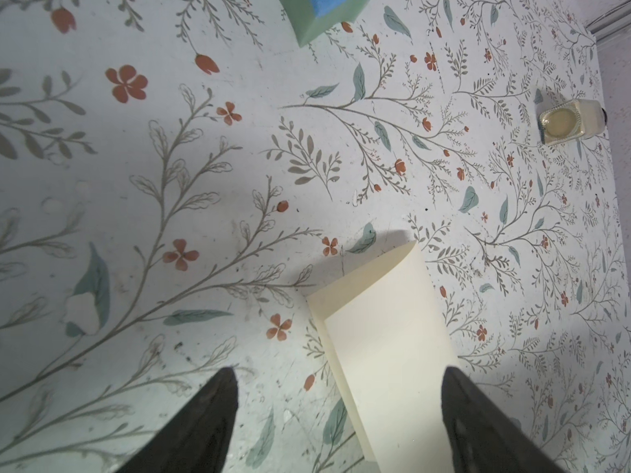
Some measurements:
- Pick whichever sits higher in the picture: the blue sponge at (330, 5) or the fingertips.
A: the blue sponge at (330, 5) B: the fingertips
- A: the blue sponge at (330, 5)
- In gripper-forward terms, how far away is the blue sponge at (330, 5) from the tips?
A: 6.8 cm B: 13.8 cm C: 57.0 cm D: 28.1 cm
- B: 13.8 cm
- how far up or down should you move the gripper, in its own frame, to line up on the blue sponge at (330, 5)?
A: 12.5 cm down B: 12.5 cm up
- B: 12.5 cm up
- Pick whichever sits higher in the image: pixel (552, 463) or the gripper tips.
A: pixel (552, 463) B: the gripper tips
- B: the gripper tips
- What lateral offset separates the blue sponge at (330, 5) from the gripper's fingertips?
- 0.2 cm to the left
